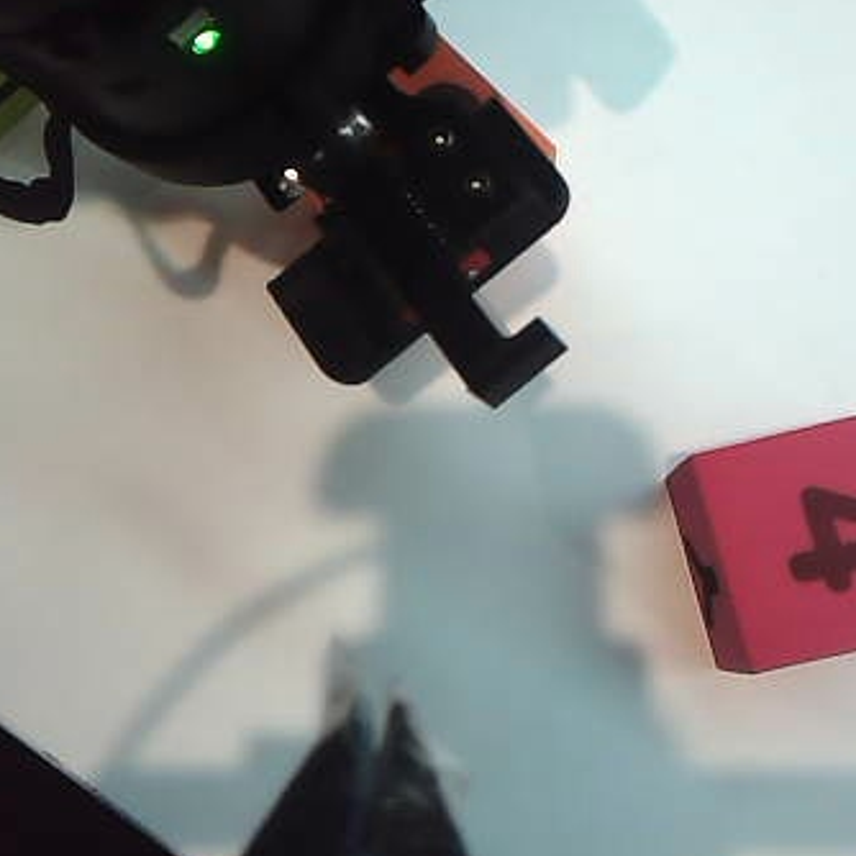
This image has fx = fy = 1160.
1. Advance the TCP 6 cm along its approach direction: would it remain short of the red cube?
Yes.
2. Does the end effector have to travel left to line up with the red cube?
No.
